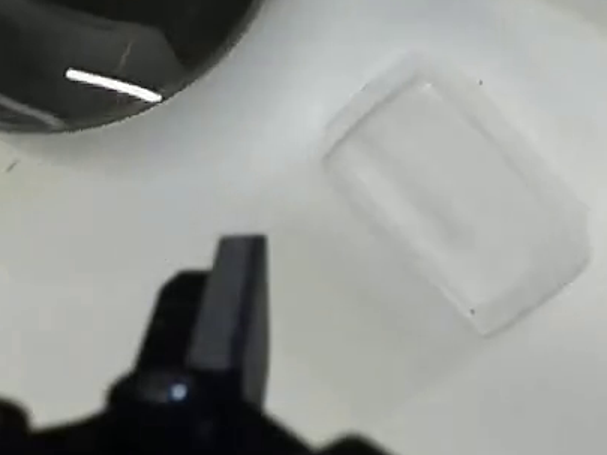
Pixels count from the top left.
true distance the spot at pixel (382, 385) to the spot at pixel (56, 327) (metres):
0.21
depth of the spot at pixel (167, 120) (metres):
0.65
distance the spot at pixel (544, 250) to the spot at pixel (101, 386) (metres):
0.29
distance camera to the spot at pixel (526, 442) (metres):
0.68
the spot at pixel (303, 159) to the spot at pixel (526, 442) dist (metres):
0.22
